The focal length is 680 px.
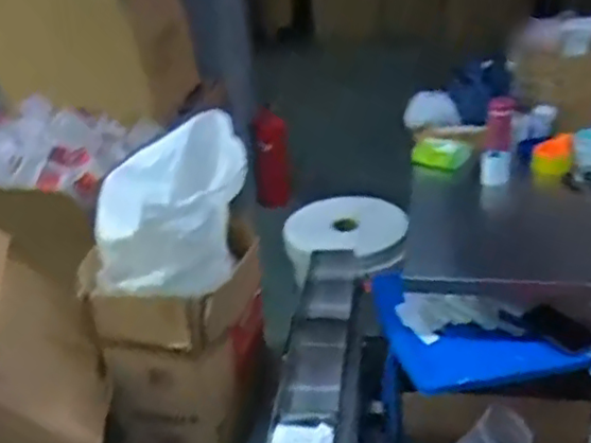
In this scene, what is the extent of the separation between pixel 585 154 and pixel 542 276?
507mm

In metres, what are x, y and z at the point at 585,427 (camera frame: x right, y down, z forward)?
(0.631, 0.449, 1.469)

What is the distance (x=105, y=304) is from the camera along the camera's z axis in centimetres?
150.6

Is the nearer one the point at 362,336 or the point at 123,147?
the point at 362,336

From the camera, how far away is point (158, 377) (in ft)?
5.184

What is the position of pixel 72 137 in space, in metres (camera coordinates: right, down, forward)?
(-0.667, -0.253, 2.050)

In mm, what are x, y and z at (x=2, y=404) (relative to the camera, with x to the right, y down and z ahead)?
(-566, 354, 1324)

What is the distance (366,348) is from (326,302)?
15.8 centimetres

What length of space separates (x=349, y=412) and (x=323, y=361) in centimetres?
14.5

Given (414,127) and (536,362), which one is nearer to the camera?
(536,362)

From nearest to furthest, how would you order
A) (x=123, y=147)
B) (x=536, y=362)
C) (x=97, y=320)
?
(x=536, y=362) → (x=97, y=320) → (x=123, y=147)

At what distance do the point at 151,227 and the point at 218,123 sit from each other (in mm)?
377

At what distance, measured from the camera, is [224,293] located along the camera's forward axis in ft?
4.964

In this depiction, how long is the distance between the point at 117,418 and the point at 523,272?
127.5 centimetres

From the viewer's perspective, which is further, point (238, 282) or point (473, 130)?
point (473, 130)

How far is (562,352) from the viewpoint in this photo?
1.373 metres

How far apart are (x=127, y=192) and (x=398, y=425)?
34.14 inches

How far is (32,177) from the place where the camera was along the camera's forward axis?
192.9cm

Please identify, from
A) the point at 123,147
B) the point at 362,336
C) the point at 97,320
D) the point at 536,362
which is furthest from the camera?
the point at 123,147

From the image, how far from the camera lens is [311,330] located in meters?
1.658

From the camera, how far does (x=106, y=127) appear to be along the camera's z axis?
210.5 centimetres

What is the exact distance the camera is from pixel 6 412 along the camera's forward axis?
52.33 inches

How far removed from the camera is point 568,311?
4.707 feet
